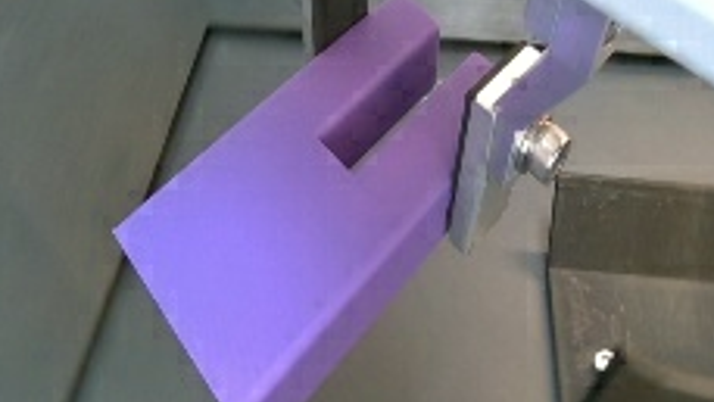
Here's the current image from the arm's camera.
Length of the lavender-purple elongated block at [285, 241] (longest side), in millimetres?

My estimate is 106 mm.

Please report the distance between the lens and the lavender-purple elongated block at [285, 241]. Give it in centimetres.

Somewhere near 12.4 cm.

